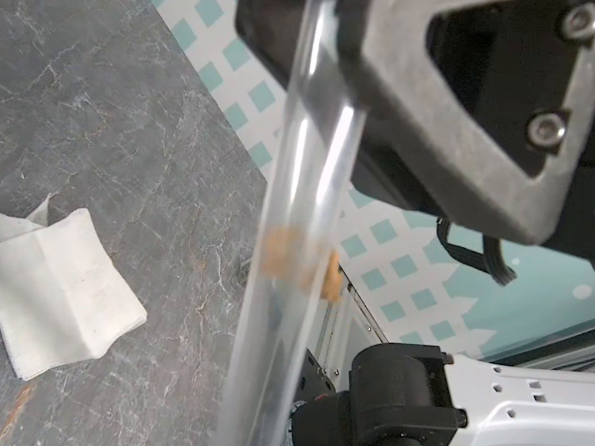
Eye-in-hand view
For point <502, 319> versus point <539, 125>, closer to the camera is point <539, 125>.
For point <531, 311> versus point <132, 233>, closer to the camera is point <132, 233>.
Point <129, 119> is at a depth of 406 mm.
